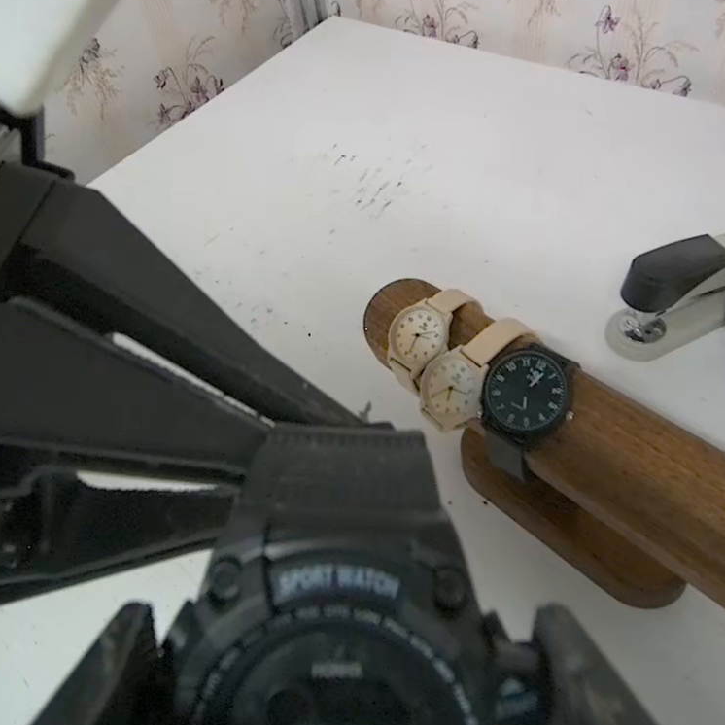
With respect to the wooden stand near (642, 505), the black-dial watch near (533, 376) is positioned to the left in the frame.
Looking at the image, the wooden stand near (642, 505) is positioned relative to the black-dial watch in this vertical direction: down.
